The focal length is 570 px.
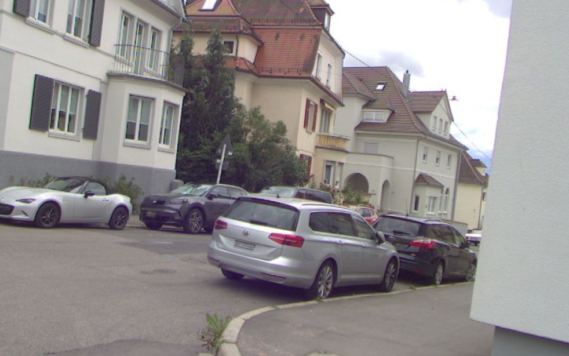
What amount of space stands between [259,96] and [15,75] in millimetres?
19321

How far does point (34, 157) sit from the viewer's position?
17705 mm

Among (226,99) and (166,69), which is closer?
(166,69)

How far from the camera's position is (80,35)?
19.8 meters

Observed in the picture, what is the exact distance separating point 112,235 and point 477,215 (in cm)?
6475

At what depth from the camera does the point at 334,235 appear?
8.97 m

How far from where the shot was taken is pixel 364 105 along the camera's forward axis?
55855mm

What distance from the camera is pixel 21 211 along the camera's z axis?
39.8ft

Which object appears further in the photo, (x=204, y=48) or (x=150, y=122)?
(x=204, y=48)

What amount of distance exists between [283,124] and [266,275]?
20013mm

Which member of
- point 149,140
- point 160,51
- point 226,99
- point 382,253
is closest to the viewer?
point 382,253

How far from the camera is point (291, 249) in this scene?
812 cm

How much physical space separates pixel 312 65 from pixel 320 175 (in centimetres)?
751

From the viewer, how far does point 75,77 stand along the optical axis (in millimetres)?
19339

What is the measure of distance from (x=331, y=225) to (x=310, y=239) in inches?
35.1

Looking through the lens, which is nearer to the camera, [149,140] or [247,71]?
[149,140]

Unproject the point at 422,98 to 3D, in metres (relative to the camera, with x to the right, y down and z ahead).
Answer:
(13.33, -7.45, 57.68)

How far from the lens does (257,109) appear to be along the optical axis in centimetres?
3473

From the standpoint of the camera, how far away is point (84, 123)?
20.1 metres

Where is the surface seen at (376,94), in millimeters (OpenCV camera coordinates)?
(9026, -7947, 58058)

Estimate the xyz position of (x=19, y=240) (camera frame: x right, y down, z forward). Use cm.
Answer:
(-478, 108, 990)

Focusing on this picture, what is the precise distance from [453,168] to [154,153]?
151 feet

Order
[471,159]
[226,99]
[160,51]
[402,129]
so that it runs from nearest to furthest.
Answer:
[160,51]
[226,99]
[402,129]
[471,159]
